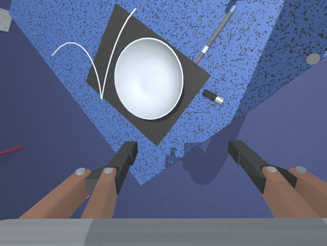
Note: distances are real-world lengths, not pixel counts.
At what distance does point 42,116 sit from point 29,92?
0.300 m

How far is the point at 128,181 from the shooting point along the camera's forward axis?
159.2 cm

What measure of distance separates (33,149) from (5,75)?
0.925 m

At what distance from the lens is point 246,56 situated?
1.133 ft

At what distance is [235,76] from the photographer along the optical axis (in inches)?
14.25

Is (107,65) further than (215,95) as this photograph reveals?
Yes

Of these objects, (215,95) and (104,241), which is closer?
(104,241)

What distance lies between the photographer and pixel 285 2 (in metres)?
0.300

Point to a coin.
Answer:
[313, 59]

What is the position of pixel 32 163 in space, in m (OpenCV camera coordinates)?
(-1.714, 0.536, 2.251)

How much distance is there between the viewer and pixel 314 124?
2.952 ft

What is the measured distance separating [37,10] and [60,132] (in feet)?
5.041

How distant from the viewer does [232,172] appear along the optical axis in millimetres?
1150

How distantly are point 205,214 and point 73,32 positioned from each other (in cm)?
142.5

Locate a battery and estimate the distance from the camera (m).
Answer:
(213, 96), 0.378 m

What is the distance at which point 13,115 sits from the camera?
216.4cm

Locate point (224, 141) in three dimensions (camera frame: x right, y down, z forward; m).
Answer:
(0.419, 0.124, 1.126)

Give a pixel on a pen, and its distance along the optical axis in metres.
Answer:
(216, 32), 0.350 metres

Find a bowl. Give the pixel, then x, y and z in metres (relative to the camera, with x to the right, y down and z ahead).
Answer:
[149, 78], at (-0.037, -0.118, 0.446)

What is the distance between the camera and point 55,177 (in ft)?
6.884
